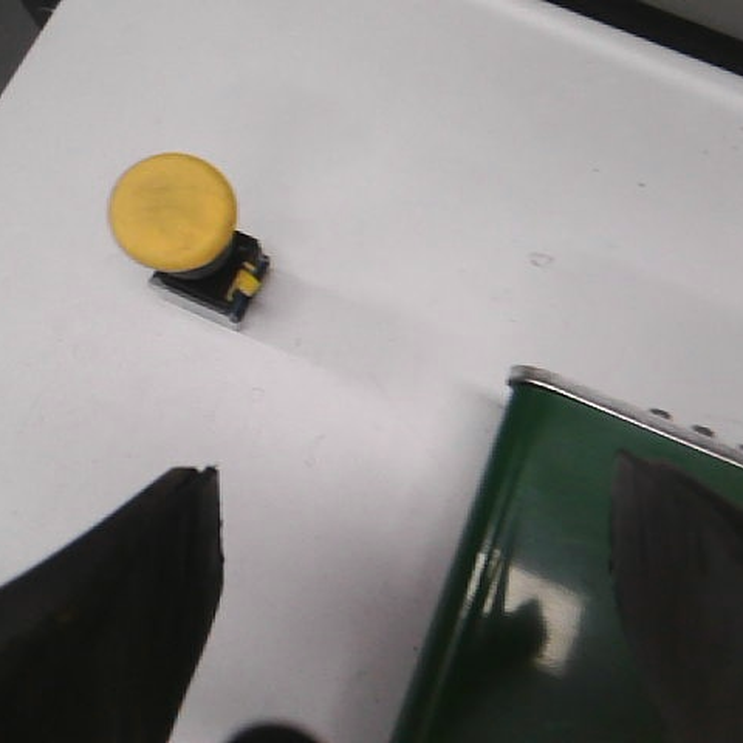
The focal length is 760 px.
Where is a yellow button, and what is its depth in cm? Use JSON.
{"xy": [174, 208], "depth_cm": 23.1}
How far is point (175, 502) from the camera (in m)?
0.101
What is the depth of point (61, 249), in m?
0.302
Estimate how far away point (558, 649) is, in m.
0.209
